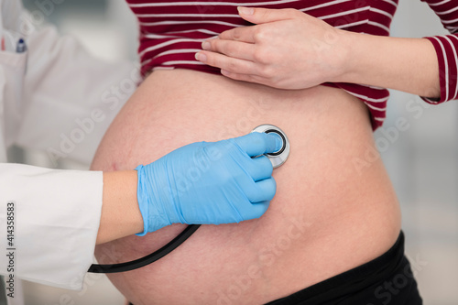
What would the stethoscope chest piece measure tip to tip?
The estimate for the length of the stethoscope chest piece is 4.6 cm.

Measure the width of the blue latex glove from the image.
The span of the blue latex glove from edge to edge is 8.8 cm.

